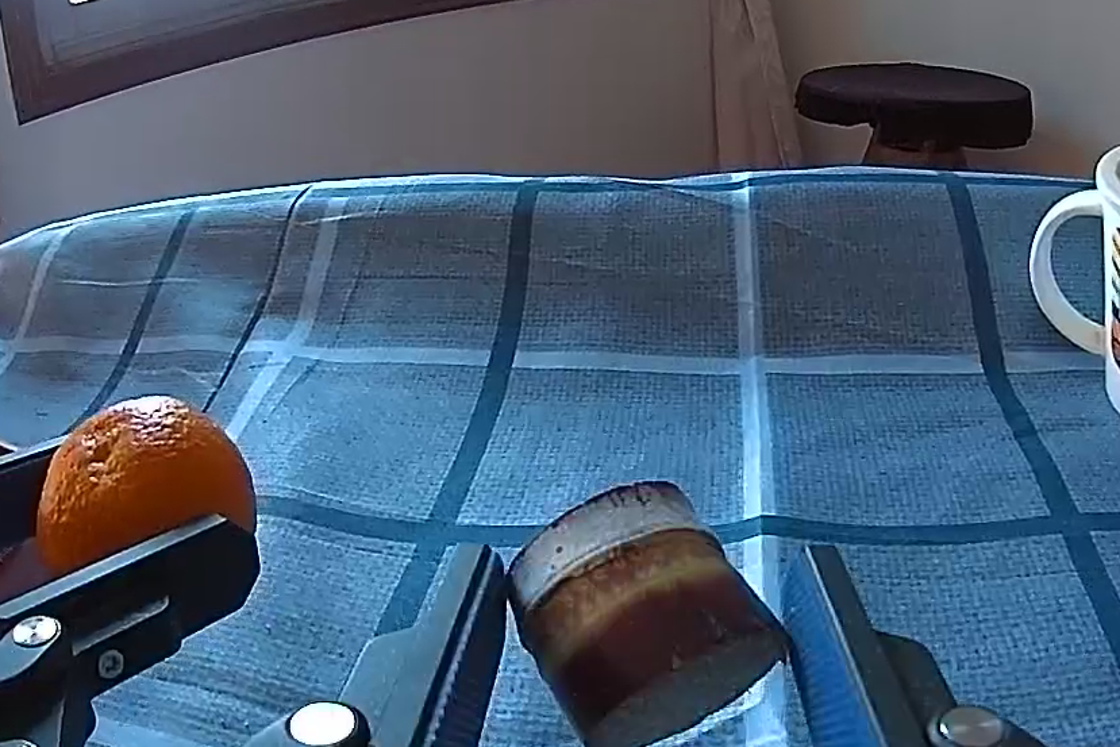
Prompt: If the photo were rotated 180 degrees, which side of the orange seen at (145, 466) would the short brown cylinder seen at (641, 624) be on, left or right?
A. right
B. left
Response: B.

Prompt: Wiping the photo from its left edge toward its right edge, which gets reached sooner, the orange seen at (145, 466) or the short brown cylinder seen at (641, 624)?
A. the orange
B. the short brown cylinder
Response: A.

